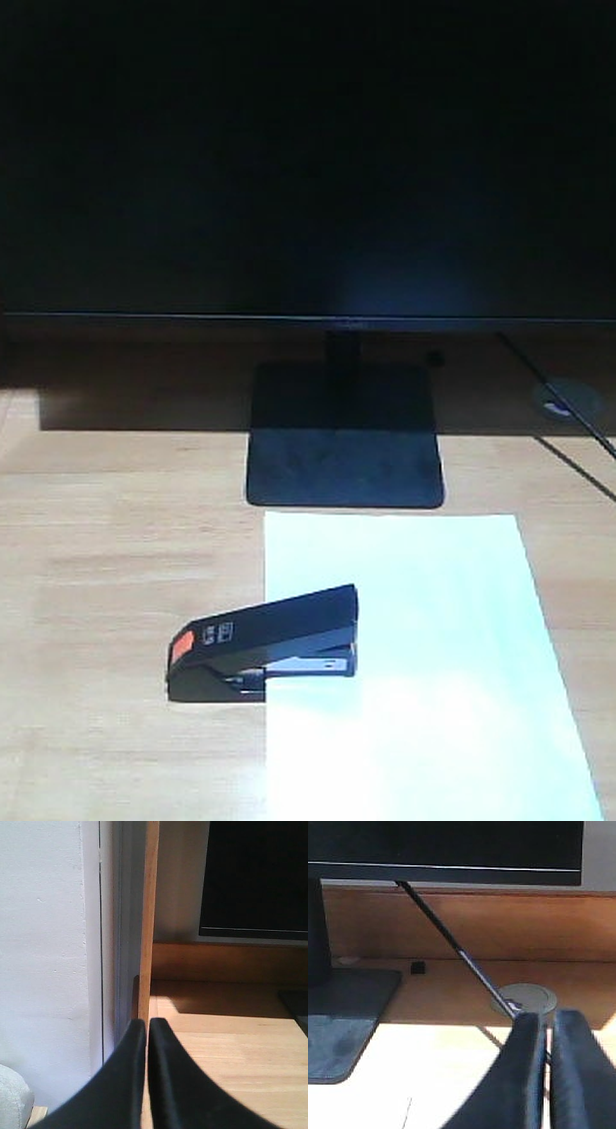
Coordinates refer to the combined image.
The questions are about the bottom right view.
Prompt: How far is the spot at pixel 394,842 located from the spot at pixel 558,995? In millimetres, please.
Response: 239 mm

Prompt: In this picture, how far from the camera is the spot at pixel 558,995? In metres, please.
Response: 0.593 m

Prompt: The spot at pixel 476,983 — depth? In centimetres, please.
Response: 60.7 cm

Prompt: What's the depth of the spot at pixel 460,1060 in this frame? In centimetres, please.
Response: 49.4 cm

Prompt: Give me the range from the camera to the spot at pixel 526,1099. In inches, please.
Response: 3.3 in

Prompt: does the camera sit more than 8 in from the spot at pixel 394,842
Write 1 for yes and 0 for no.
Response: 1

